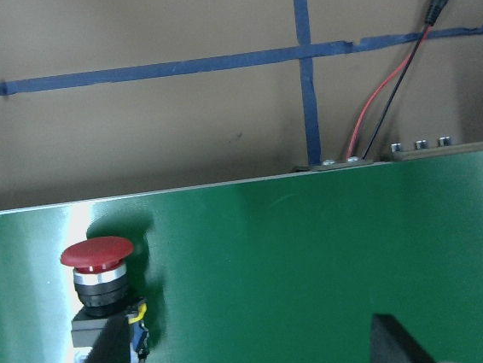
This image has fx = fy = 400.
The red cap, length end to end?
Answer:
Roughly 37 mm at its longest.
